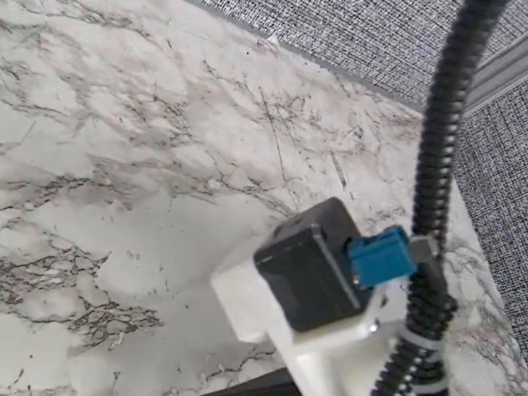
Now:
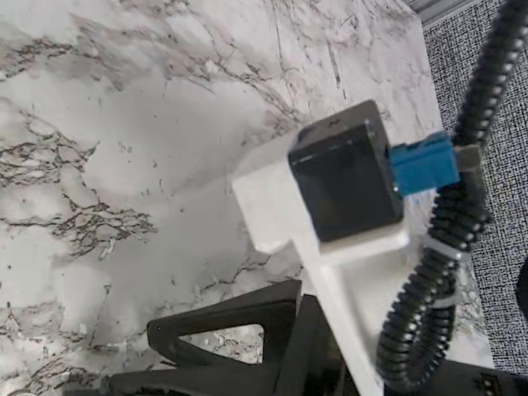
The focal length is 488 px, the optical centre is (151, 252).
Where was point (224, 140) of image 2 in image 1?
[225, 244]
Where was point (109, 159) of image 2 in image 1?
[119, 266]
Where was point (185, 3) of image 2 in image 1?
[189, 135]
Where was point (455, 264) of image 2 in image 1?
moved
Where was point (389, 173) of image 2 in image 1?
moved
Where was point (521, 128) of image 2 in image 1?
out of view
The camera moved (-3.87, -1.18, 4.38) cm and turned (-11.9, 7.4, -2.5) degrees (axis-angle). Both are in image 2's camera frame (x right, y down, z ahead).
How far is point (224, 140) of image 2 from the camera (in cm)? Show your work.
In image 1: (225, 244)
Lens distortion: small, but non-square pixels can throw off triangulation
Depth ≈ 34.9 cm
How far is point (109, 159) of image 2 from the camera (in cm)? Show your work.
In image 1: (119, 266)
Lens distortion: small, but non-square pixels can throw off triangulation
Depth ≈ 27.6 cm
